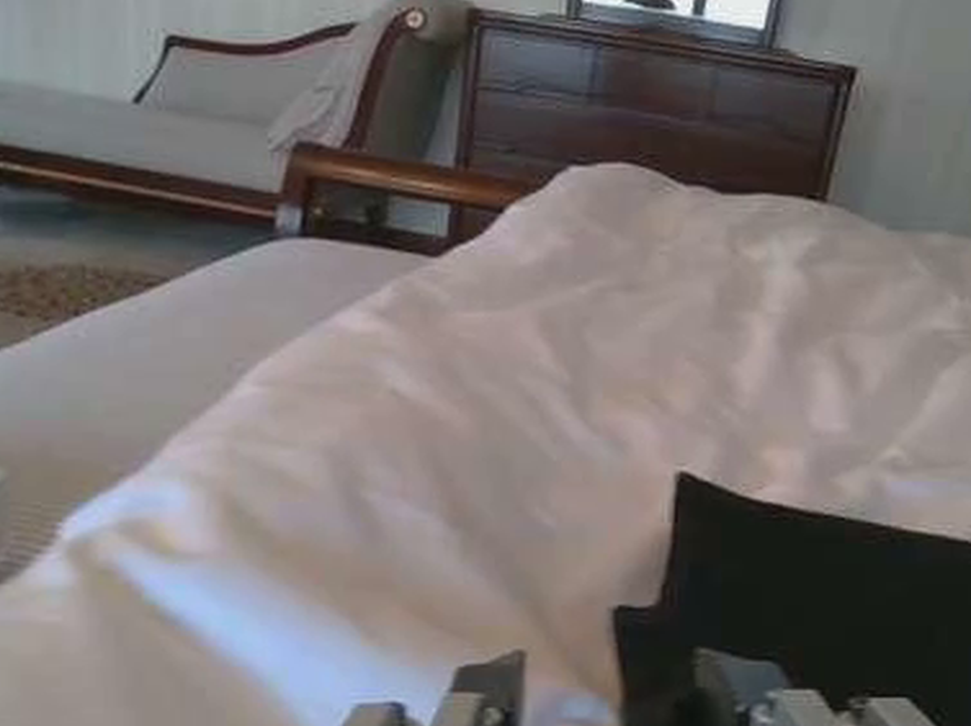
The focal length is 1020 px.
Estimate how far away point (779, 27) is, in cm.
337.2
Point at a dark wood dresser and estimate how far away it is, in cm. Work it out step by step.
Location: (719, 117)
Endpoints: (463, 87), (838, 141)
Span in the image = √((838 − 463)² + (141 − 87)²) = 379 px
Physical span ≈ 115.0 cm
Distance from the camera = focal length × physical span / span in the image = 1020 × 115.0 / 379 = 309.5 cm
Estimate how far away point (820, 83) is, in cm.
297.6
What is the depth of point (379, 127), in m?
3.011
